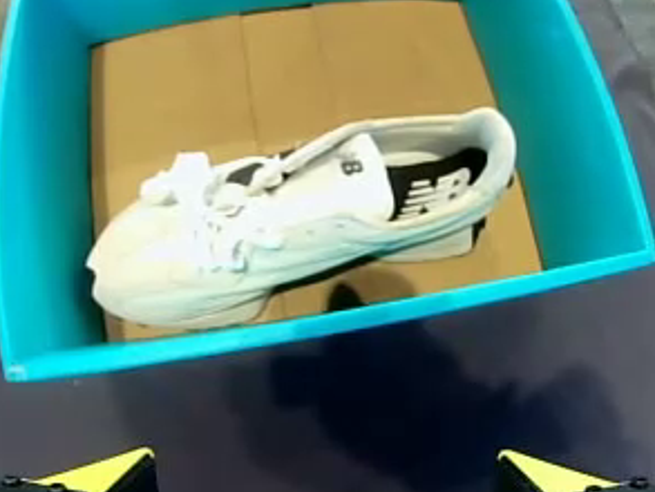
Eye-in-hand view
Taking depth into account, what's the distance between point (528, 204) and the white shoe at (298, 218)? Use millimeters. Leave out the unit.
218
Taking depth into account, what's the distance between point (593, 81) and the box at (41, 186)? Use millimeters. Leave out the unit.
361
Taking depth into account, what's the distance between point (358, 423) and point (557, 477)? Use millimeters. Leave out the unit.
267
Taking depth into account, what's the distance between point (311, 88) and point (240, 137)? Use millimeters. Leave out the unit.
73
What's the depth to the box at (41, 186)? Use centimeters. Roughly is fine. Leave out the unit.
27
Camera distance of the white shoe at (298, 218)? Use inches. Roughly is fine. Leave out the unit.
10
